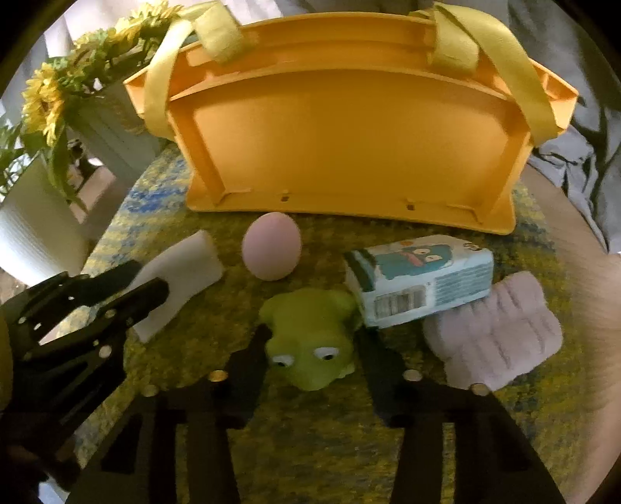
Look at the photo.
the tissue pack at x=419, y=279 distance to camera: 0.095 metres.
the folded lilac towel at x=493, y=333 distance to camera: 0.085 metres.
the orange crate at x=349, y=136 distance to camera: 0.126 metres.
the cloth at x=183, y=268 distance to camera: 0.140 metres.
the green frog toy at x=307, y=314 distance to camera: 0.106 metres.
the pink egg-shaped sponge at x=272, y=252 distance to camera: 0.132 metres.
